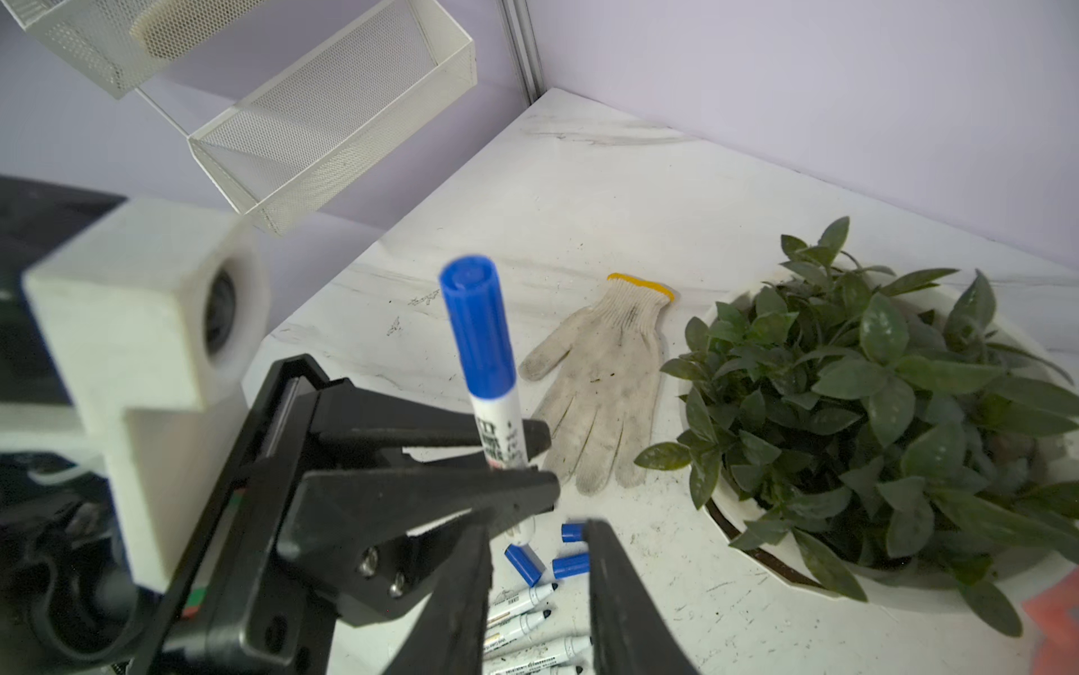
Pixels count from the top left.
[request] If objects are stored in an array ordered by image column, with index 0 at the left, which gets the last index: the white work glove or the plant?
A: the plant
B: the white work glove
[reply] A
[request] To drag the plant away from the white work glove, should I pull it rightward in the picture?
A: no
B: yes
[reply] B
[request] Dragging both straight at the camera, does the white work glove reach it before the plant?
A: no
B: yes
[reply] A
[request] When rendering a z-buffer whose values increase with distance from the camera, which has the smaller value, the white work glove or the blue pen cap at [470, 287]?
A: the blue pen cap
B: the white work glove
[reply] A
